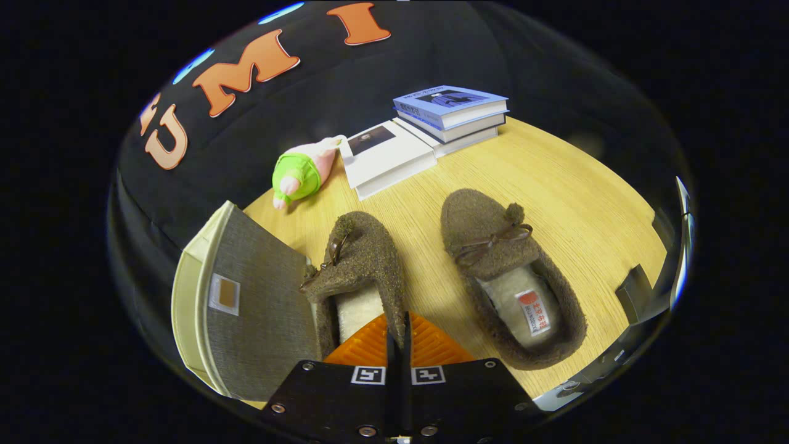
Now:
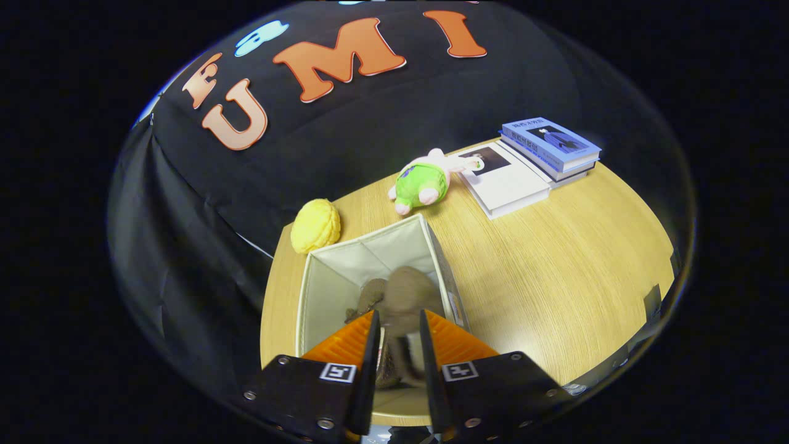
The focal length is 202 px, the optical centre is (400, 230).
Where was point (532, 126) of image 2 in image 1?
[426, 93]
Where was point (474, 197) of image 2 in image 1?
[347, 178]
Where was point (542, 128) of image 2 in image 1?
[437, 93]
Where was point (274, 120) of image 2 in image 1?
[192, 137]
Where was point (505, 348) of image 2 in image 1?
hidden
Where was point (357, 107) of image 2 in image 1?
[257, 112]
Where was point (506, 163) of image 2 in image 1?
[391, 136]
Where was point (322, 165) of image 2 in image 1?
[234, 173]
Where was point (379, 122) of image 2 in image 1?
[277, 122]
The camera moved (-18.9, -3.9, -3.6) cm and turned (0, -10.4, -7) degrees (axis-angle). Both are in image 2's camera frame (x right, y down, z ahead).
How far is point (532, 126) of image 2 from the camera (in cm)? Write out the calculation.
Same point in image 1: (426, 93)
Lens distortion: too large to triangulate
Depth: about 40.4 cm
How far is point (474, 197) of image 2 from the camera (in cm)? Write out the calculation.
Same point in image 1: (347, 178)
Lens distortion: too large to triangulate
Depth: about 45.4 cm
